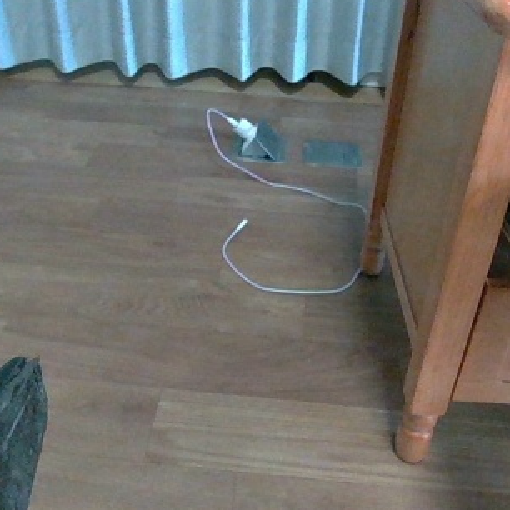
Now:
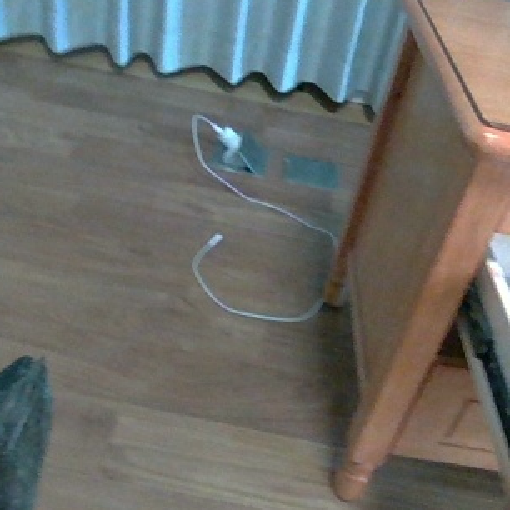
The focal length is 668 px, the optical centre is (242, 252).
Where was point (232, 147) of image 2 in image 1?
[249, 137]
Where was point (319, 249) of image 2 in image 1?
[350, 223]
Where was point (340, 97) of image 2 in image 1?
[353, 80]
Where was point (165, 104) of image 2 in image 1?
[178, 107]
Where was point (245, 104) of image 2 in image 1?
[258, 99]
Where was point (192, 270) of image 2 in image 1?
[221, 256]
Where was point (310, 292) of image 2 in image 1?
[346, 264]
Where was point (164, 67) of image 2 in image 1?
[172, 73]
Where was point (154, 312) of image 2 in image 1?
[186, 299]
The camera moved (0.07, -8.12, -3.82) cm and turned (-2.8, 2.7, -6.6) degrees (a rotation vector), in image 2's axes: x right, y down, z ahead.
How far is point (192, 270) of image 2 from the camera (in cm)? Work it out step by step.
Match in image 1: (221, 256)
Lens distortion: small
With the camera's turn undone = (221, 256) rotated by (2.8, -2.7, 6.6) degrees = (191, 219)
Disparity in y = 219 − 270 = -51 px
Pixels from centre = 219 − 252 = -33 px
Depth = (focal length × move down − pixels from centre × move ahead) / disparity = (668 × (-8.12) − (-33) × (-3.82)) / (-51) = (-5424.16 − 126.06) / (-51) = -5550.22 / (-51) = 108.8 cm
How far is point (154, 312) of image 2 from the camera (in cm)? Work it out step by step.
Match in image 1: (186, 299)
Lens distortion: small
With the camera's turn undone = (186, 299) rotated by (2.8, -2.7, 6.6) degrees = (151, 258)
Disparity in y = 258 − 312 = -54 px
Pixels from centre = 258 − 252 = 6 px
Depth = (focal length × move down − pixels from centre × move ahead) / disparity = (668 × (-8.12) − 6 × (-3.82)) / (-54) = (-5424.16 − (-22.92)) / (-54) = -5401.24 / (-54) = 100.0 cm
